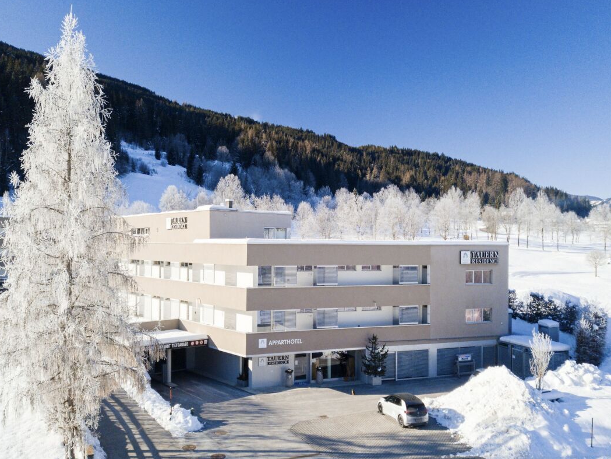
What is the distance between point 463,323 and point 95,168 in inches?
1172

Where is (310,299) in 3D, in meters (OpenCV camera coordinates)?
(0.39, 4.99, 32.26)

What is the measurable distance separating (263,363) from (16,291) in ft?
63.1

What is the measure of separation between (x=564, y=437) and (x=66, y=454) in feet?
71.4

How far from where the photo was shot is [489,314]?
3672cm

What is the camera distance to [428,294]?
114 feet

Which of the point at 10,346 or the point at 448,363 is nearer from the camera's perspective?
the point at 10,346

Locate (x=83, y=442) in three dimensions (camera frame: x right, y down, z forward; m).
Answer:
(-7.80, 7.47, 16.07)

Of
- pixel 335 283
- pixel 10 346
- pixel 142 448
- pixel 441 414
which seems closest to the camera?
pixel 10 346

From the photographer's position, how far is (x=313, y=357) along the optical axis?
3330cm

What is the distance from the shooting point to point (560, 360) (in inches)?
1310

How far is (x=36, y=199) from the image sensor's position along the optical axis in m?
15.2

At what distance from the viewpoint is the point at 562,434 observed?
2185 centimetres

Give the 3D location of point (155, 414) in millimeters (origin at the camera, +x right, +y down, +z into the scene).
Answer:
(-8029, 9929, 24509)

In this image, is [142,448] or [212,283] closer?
[142,448]

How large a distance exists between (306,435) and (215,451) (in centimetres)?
474

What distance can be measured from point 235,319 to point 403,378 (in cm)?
1347

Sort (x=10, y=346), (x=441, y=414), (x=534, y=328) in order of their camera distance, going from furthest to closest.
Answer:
1. (x=534, y=328)
2. (x=441, y=414)
3. (x=10, y=346)

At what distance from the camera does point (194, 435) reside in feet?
73.6

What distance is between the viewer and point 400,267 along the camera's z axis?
34772 millimetres

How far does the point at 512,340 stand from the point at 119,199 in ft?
102

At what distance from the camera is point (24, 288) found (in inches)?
590

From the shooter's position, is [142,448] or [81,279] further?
[142,448]
